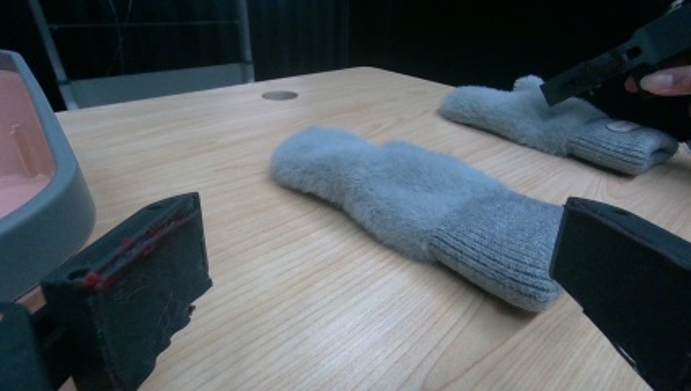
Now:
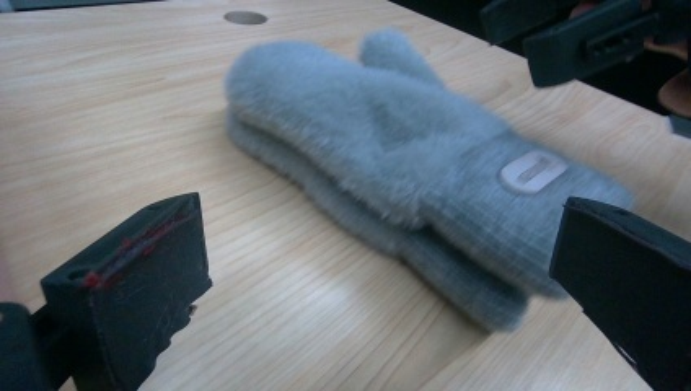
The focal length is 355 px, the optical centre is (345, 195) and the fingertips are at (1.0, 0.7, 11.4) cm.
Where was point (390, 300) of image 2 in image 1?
[430, 299]
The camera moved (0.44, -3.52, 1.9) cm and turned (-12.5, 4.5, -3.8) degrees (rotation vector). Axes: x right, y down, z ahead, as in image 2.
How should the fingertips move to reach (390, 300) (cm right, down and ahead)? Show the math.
In image 1: (430, 299)
Lens distortion: small
Corrected for the turn = (430, 299) rotated by (12.5, -4.5, 3.8) degrees = (394, 222)
Shift in y = 222 - 300 = -78 px
Pixels from centre = 222 - 195 = 27 px
Depth = (focal length * move down - pixels from centre * move ahead) / shift = (355 * (-3.52) - 27 * 1.9) / (-78) = (-1249.6 - 51.3) / (-78) = -1300.9 / (-78) = 16.7 cm
Right of the camera = (x - centre x) * depth / focal length = (390 - 345) * 16.7 / 355 = 2.1 cm
Down from the camera = (y - centre y) * depth / focal length = (300 - 195) * 16.7 / 355 = 4.9 cm
From the fingertips = (right, down, depth) - fingertips = (2.1, 4.9, 16.7) - (1.0, 0.7, 11.4) = (1.1, 4.2, 5.3) cm
If I closed now, would that point be between the fingertips? no
